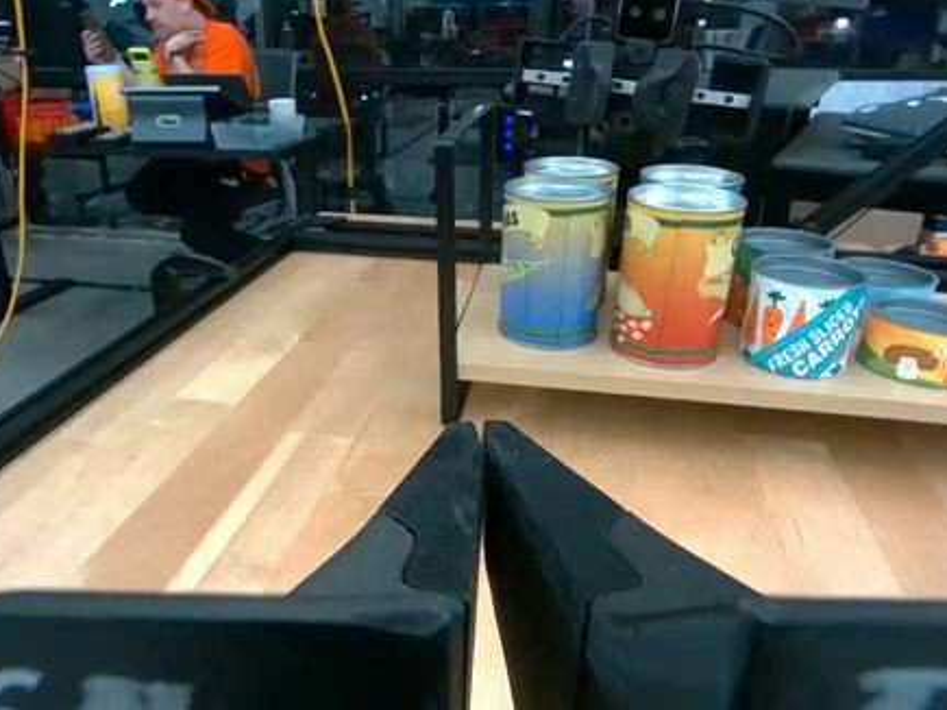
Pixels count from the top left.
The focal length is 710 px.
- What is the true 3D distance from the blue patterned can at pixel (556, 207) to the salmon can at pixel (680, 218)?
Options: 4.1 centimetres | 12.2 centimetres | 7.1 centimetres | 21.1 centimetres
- 7.1 centimetres
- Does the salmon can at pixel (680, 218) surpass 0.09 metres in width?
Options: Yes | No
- No
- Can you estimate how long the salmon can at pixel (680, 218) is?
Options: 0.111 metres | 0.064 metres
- 0.111 metres
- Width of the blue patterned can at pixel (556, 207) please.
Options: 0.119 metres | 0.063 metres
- 0.063 metres
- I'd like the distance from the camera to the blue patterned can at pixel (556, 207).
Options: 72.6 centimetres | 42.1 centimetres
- 42.1 centimetres
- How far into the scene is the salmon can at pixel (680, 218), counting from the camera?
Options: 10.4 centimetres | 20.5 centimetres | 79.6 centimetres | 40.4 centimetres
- 40.4 centimetres
